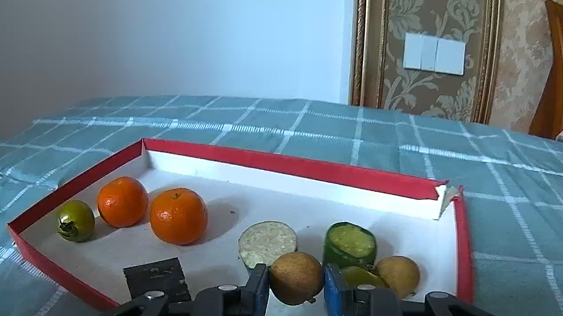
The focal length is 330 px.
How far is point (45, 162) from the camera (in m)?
0.37
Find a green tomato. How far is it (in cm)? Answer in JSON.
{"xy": [75, 220], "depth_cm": 21.9}
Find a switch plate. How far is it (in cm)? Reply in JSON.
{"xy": [433, 54], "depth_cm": 74.4}
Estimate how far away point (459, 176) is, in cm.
35.6
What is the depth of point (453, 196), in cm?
25.5
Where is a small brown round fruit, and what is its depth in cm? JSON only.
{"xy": [296, 278], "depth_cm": 13.3}
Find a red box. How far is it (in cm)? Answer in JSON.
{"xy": [290, 164], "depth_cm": 30.0}
